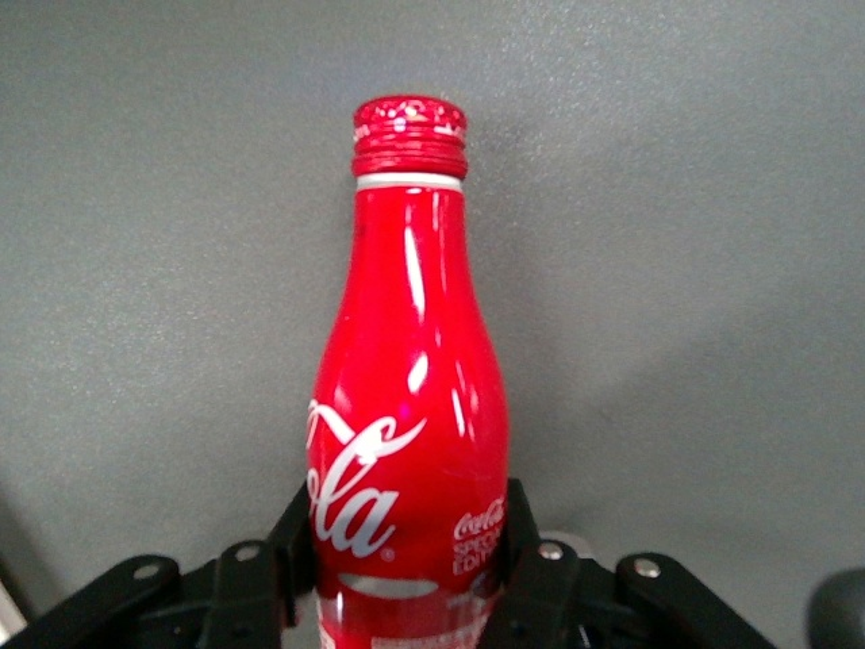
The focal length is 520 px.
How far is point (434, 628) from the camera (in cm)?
11.4
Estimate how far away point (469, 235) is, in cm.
15.5
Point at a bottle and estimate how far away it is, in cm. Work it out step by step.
Location: (407, 426)
Edges: (319, 372), (499, 372)
Size in the image = 499 - 319 = 180 px
True size: about 4.1 cm
Depth = focal length * true size / size in the image = 520 * 4.1 / 180 = 11.8 cm
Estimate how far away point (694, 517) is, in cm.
16.2
